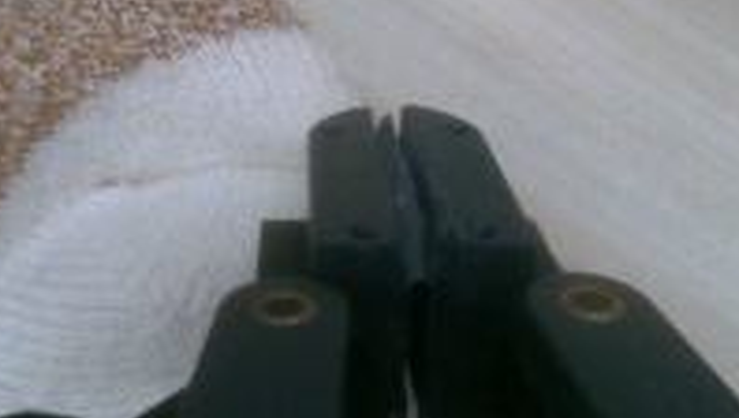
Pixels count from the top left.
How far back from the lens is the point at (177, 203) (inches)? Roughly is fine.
about 4 inches

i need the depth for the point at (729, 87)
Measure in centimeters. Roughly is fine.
about 16 centimeters

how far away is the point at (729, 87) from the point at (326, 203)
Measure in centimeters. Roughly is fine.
about 11 centimeters

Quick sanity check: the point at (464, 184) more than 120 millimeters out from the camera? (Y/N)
N

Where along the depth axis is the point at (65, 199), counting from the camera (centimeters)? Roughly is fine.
about 10 centimeters

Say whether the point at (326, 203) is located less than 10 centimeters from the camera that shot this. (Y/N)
Y

